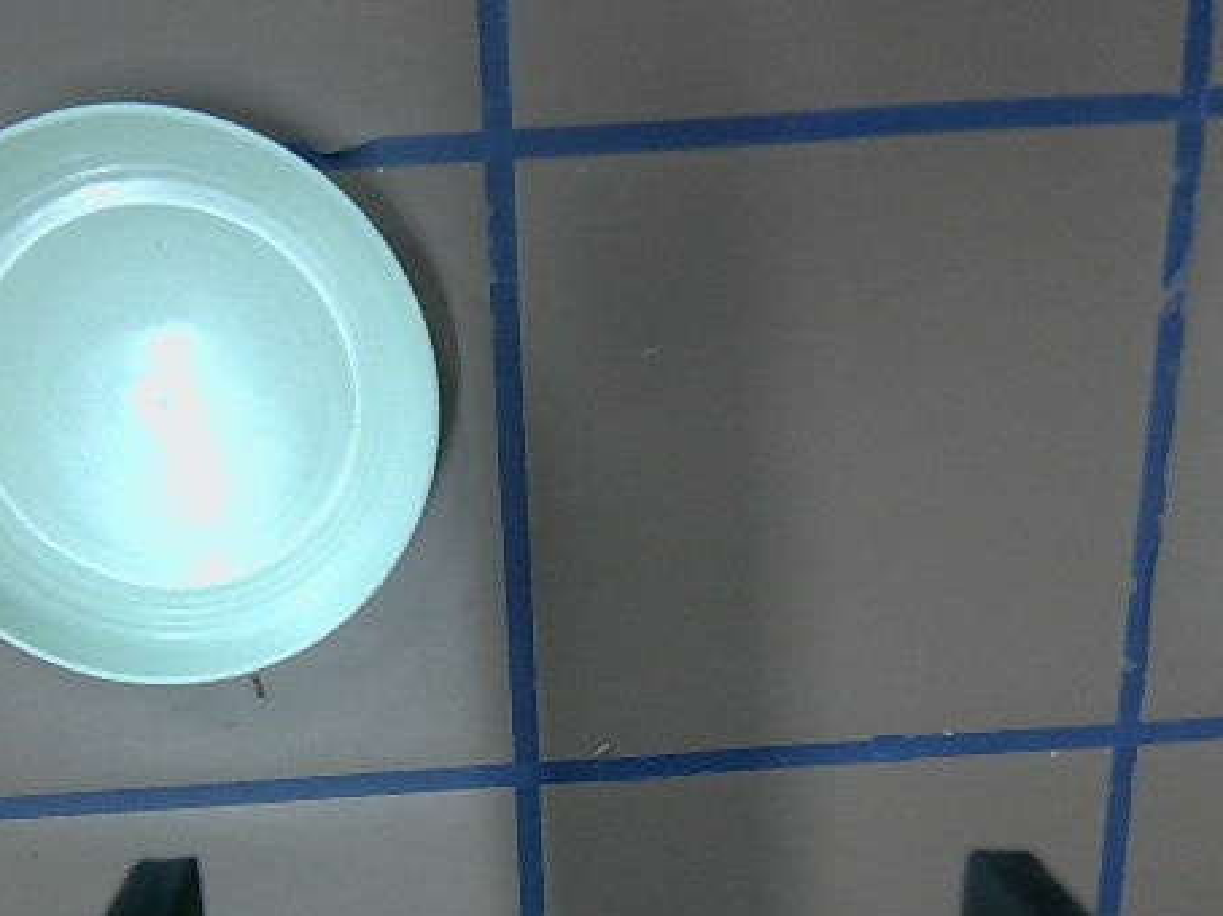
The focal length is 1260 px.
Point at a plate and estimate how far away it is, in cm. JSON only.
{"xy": [149, 378], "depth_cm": 44.1}
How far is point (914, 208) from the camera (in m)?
0.44
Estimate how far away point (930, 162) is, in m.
0.43
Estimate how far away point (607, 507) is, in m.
0.47
